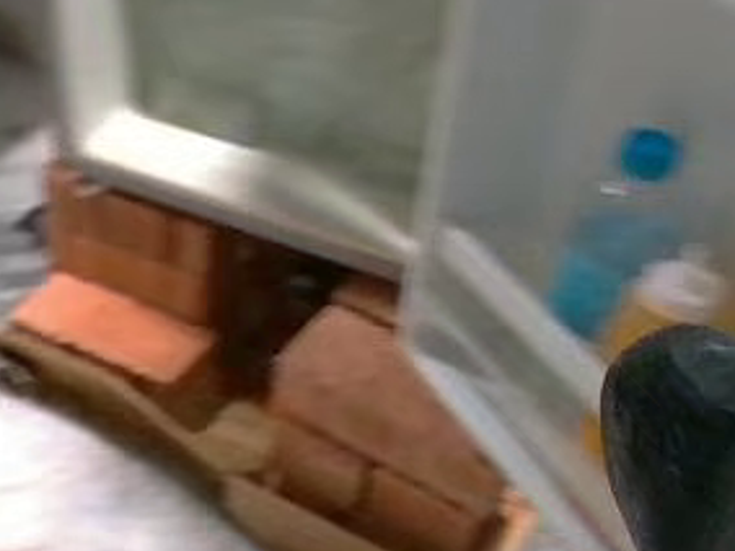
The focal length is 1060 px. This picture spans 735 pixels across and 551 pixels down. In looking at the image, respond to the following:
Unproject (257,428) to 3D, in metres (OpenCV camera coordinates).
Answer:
(-0.115, 0.161, 1.093)

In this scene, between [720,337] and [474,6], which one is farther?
[474,6]

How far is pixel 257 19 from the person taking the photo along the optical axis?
0.967 m

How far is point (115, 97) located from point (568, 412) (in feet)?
1.994

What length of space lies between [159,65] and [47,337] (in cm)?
30.9

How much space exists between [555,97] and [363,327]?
0.379 metres

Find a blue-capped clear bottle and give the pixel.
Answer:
(617, 239)

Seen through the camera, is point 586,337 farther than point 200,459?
No

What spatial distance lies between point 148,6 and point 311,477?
47.3 centimetres

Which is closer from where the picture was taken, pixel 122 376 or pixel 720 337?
pixel 720 337

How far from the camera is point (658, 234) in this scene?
0.607 metres

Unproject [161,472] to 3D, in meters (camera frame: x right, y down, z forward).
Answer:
(-0.209, 0.201, 1.049)

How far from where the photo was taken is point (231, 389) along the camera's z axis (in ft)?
3.712

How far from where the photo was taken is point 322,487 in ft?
3.139

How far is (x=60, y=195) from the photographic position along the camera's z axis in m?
1.096

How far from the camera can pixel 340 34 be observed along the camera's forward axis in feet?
3.106

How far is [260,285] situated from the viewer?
115.3 cm

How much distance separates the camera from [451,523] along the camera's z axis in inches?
35.57
